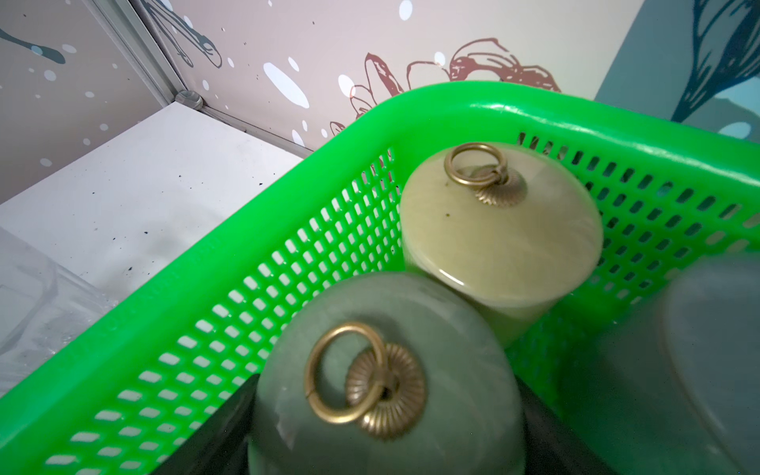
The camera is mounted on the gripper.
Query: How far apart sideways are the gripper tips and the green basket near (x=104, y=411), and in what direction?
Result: From here, 93 millimeters left.
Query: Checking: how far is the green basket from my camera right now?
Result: Maybe 89 millimeters.
